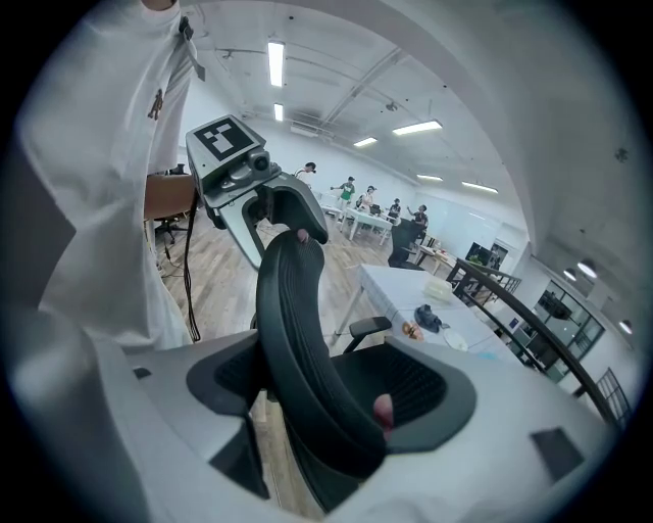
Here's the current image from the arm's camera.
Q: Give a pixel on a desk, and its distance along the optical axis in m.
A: 393,289, 0.89 m
